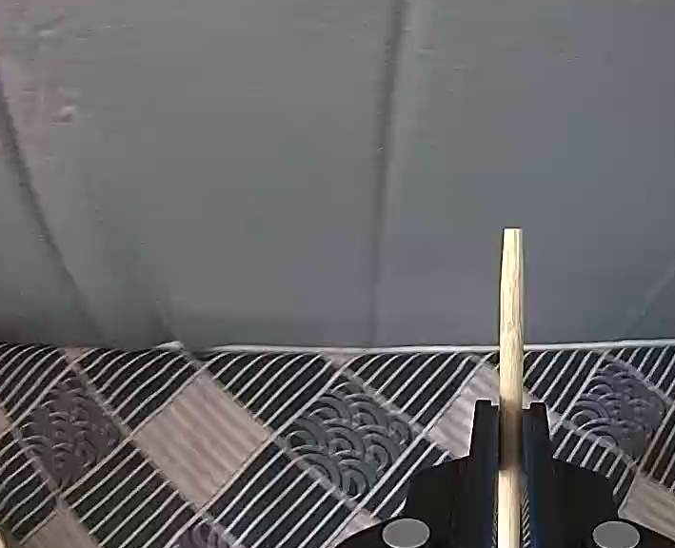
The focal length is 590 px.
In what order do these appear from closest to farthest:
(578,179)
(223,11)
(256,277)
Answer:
1. (223,11)
2. (578,179)
3. (256,277)

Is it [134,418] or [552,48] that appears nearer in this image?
[552,48]

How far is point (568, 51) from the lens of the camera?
0.714 feet

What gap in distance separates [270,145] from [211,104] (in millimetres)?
35

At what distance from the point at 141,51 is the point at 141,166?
0.07m

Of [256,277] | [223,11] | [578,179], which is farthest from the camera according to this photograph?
[256,277]

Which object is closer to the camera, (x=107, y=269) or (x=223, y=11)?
(x=223, y=11)

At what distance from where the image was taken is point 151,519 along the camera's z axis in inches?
13.88

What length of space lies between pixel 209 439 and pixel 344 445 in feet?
0.31

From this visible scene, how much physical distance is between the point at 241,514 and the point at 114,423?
0.11m

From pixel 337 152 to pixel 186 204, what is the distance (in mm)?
85

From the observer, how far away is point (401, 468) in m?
0.38

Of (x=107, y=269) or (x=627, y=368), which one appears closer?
(x=107, y=269)

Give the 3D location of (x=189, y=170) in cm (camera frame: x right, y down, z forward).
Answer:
(-7.3, -4.8, 27.4)

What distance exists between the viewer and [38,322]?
391mm

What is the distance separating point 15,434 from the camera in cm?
38.0

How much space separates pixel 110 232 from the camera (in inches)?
12.21

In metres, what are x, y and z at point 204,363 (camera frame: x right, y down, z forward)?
(-0.101, 0.065, 0.424)

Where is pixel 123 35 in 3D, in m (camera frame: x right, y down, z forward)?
(-0.092, -0.093, 0.212)

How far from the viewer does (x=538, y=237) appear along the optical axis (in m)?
0.32

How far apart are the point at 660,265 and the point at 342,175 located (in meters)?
0.23

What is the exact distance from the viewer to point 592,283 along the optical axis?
362 mm

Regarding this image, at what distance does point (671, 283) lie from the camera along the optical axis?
362 mm
